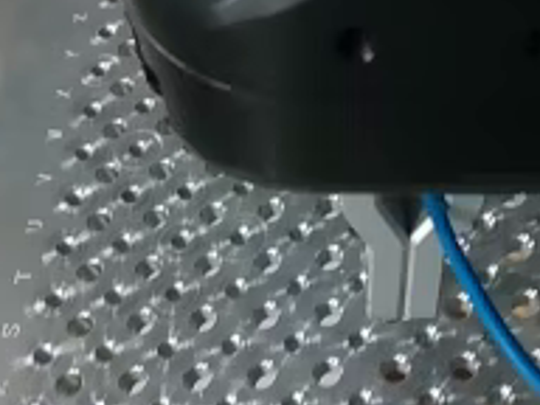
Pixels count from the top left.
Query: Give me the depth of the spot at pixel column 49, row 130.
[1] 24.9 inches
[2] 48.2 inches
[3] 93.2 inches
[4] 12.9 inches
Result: [4] 12.9 inches
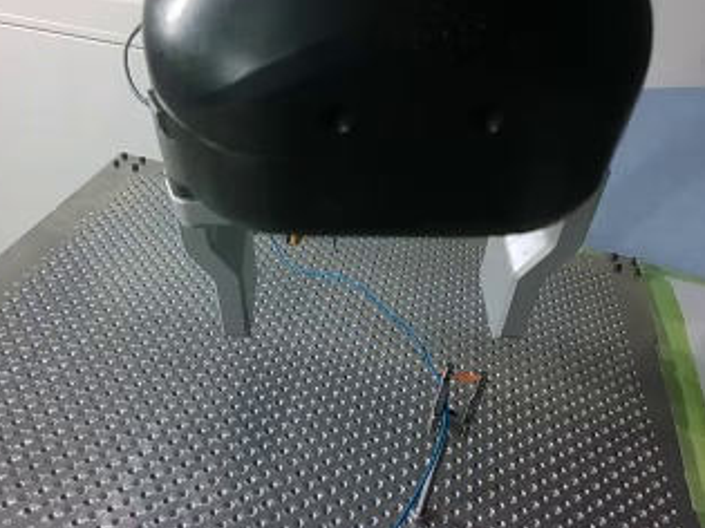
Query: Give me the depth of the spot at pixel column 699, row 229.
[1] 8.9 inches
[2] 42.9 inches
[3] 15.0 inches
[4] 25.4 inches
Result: [2] 42.9 inches
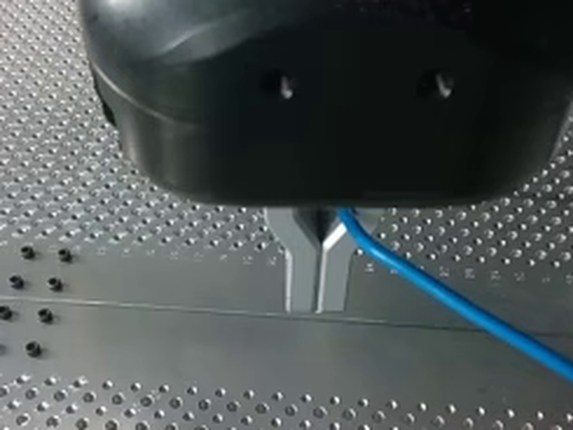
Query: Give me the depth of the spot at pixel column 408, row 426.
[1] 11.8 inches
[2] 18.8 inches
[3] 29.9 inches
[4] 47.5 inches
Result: [2] 18.8 inches
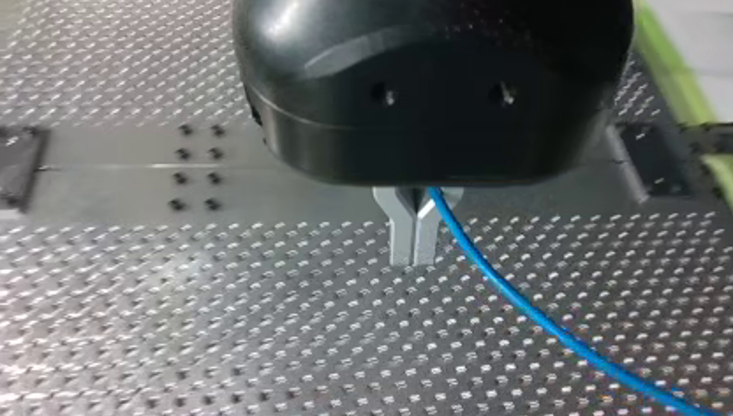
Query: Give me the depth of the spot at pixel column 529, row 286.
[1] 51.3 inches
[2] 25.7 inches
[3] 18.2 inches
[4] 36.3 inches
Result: [3] 18.2 inches
